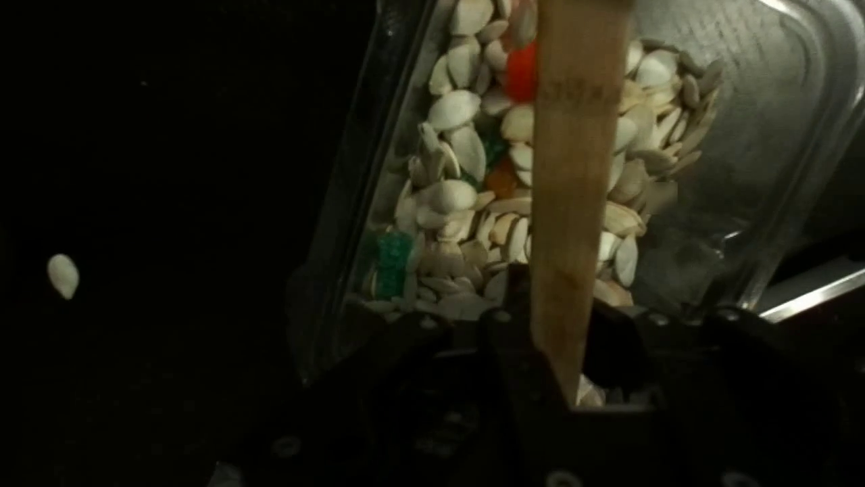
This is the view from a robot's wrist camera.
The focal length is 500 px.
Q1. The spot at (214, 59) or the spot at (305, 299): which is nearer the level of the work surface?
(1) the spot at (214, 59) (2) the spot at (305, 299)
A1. 1

